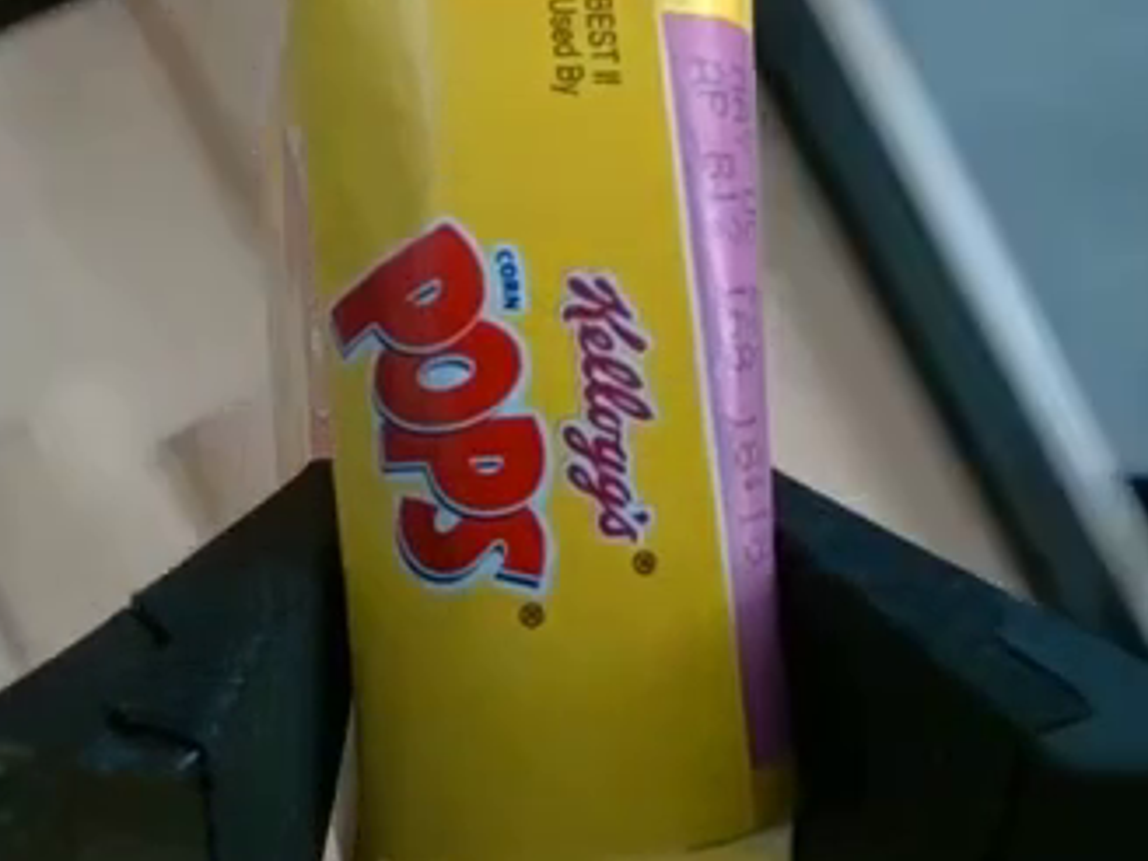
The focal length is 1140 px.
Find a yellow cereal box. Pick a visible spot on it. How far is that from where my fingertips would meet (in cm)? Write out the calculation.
Where the fingertips would meet: at (556, 505), depth ≈ 10.9 cm
Yellow cereal box: at (516, 57), depth ≈ 8.2 cm
Ahead = object depth − fingertip depth = 8.2 − 10.9 = -2.7 cm
Right of the fingertips ≈ -0.5 cm
Down from the fingertips ≈ -3.7 cm
Total distance = √(ahead² + right² + down²) = √((-2.7)² + (-0.5)² + (-3.7)²) = 4.6 cm
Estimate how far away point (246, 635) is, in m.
0.07
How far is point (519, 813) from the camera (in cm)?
7.9
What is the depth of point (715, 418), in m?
0.08
